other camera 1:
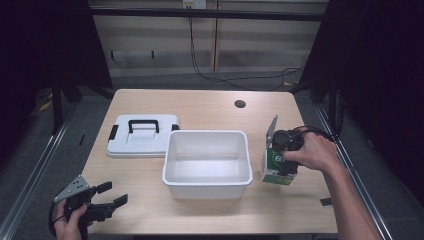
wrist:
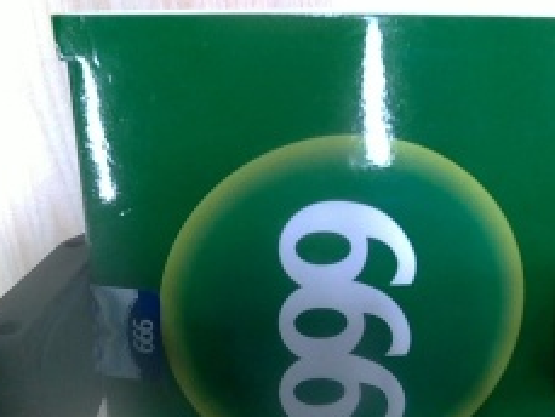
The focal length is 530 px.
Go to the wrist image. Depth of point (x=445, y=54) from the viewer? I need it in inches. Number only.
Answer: 2.7
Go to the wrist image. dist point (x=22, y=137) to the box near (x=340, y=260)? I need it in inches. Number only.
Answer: 6.2
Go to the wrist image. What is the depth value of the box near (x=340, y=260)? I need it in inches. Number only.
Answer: 2.9
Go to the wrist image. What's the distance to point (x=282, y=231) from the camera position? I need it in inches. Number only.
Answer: 2.9
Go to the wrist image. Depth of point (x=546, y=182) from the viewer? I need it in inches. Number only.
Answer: 2.9
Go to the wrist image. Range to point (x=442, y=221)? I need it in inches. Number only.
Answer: 2.9
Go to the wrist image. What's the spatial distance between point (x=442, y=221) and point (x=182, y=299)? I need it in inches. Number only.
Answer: 1.5
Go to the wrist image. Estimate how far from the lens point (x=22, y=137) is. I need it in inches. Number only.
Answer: 7.5
